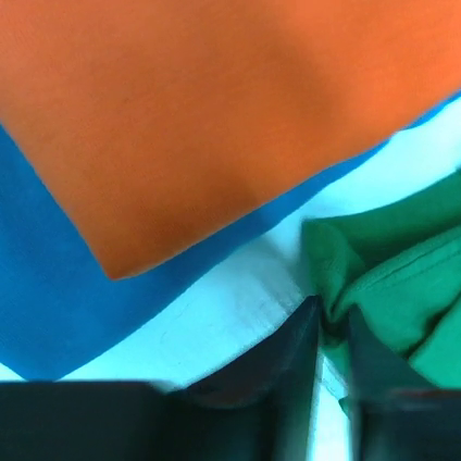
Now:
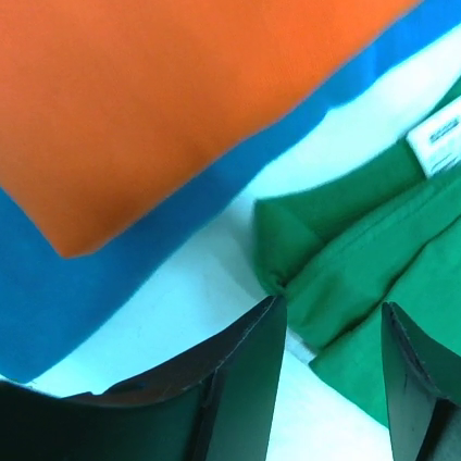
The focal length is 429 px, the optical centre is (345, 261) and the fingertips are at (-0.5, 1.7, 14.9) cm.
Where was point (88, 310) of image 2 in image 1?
[119, 318]
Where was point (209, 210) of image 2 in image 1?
[257, 229]
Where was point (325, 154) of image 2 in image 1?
[380, 177]
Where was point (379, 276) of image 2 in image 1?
[422, 311]
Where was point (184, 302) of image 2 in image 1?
[213, 313]
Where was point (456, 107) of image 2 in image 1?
out of view
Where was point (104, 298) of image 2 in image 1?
[137, 309]
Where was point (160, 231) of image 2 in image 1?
[204, 247]
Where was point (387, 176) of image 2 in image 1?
[442, 207]
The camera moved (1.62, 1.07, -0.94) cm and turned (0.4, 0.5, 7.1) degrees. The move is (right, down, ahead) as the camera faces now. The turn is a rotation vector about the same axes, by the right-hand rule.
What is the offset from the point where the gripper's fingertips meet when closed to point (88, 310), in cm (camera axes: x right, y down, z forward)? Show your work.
In image 1: (119, 318)
Lens distortion: small
With the camera's turn undone = (119, 318) rotated by (-0.4, -0.5, -7.1) degrees = (123, 349)
Shift in y = 349 - 310 = 39 px
Pixels from centre = 349 - 261 = 88 px
Depth = (focal length · move down - pixels from centre · move ahead) / shift = (429 · 1.07 - 88 · (-0.94)) / 39 = (459.03 - (-82.72)) / 39 = 541.75 / 39 = 13.9 cm
Right of the camera = (x - centre x) · depth / focal length = (88 - 345) · 13.9 / 429 = -8.3 cm
Down from the camera = (y - centre y) · depth / focal length = (310 - 261) · 13.9 / 429 = 1.6 cm
Offset = (right, down, depth) - fingertips = (-8.3, 1.6, 13.9) - (-0.5, 1.7, 14.9) = (-7.8, -0.1, -1.0) cm
Between the fingers? no
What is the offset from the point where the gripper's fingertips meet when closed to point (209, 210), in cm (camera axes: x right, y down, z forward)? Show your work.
In image 1: (257, 229)
Lens distortion: small
With the camera's turn undone = (257, 229) rotated by (-0.4, -0.5, -7.1) degrees = (250, 243)
Shift in x = 250 - 209 = 41 px
Pixels from centre = 250 - 345 = -95 px
Depth = (focal length · move right - pixels from centre · move ahead) / shift = (429 · 1.62 - (-95) · (-0.94)) / 41 = (694.98 - 89.3) / 41 = 605.68 / 41 = 14.8 cm
Right of the camera = (x - centre x) · depth / focal length = (209 - 345) · 14.8 / 429 = -4.7 cm
Down from the camera = (y - centre y) · depth / focal length = (210 - 261) · 14.8 / 429 = -1.8 cm
Offset = (right, down, depth) - fingertips = (-4.7, -1.8, 14.8) - (-0.5, 1.7, 14.9) = (-4.2, -3.5, -0.1) cm
Between the fingers? no
